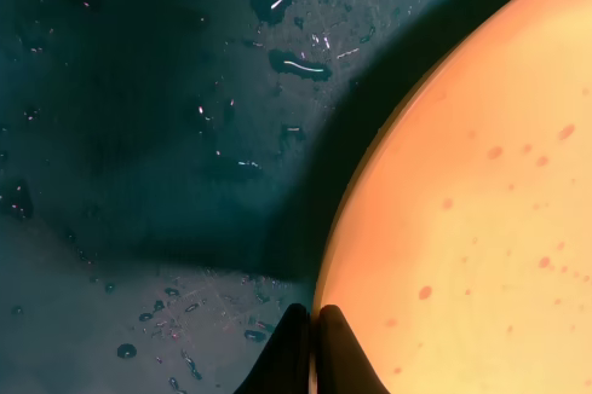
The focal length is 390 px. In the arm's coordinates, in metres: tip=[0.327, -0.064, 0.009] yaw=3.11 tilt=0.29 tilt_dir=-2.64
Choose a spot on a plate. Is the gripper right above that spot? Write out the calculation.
Plate: at (505, 209)
Spot straight below the gripper: (298, 294)
Offset right in the image ≈ 0.056 m
Offset up in the image ≈ 0.023 m
Image right, in the arm's axes = (cos(yaw), sin(yaw)) = (cos(3.11), sin(3.11)) = (-1.000, 0.032)
Image up, in the arm's axes = (-sin(yaw), cos(yaw)) = (-0.032, -1.000)
Move = offset right × image right + offset up × image up = 0.056 × (-1.000, 0.032) + 0.023 × (-0.032, -1.000) = (-0.057, -0.021) m
Target = tip + move = (0.327, -0.064) + (-0.057, -0.021) = (0.270, -0.085) m
Length of the move = √((-0.057)² + (-0.021)²) = 0.061 m
Lined up (within 0.02 m)? 0.061 ≥ 0.02, so no
